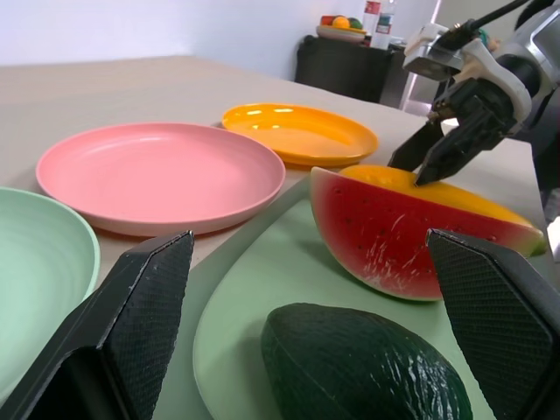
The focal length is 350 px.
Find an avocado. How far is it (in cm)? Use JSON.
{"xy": [341, 363], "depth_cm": 9.9}
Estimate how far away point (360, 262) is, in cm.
19.5
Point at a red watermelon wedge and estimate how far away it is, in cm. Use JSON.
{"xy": [374, 218], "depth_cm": 18.2}
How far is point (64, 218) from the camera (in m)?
0.190
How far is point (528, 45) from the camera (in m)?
0.264
